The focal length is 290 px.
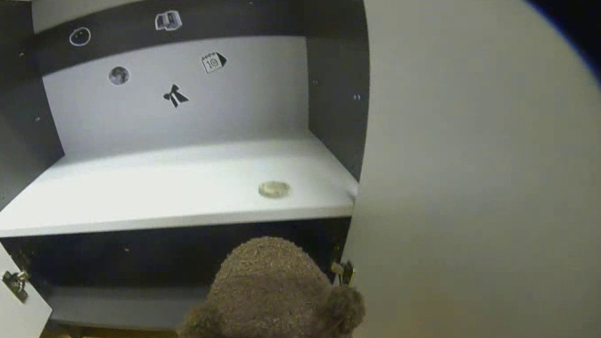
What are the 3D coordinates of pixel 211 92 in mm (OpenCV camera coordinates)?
(-150, -164, 492)

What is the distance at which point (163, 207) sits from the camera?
28.2cm

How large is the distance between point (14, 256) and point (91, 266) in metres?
0.18

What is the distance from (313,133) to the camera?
534mm

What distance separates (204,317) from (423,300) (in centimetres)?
17.3

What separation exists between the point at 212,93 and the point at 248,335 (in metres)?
0.48

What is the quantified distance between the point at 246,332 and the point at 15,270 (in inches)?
15.67

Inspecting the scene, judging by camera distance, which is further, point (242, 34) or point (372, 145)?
point (242, 34)

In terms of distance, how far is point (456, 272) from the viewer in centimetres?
15.9

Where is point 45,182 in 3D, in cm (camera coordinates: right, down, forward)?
(-40.6, 0.0, 33.2)

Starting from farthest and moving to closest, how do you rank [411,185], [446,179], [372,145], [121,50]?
[121,50] → [372,145] → [411,185] → [446,179]

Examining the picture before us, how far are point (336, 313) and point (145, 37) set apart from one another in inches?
21.19

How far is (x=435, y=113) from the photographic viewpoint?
17.7 cm

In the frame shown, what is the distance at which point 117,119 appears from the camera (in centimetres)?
46.3

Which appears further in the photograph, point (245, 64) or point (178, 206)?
point (245, 64)

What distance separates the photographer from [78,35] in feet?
1.20

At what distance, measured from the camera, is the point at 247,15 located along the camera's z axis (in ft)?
1.46

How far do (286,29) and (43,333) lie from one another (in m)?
0.85

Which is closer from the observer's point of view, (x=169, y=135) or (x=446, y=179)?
(x=446, y=179)

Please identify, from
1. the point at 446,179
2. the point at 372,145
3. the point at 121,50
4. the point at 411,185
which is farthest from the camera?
the point at 121,50

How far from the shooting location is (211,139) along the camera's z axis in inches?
19.51

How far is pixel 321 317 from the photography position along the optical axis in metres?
0.10

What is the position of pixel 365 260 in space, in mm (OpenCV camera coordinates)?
(73, 104, 284)
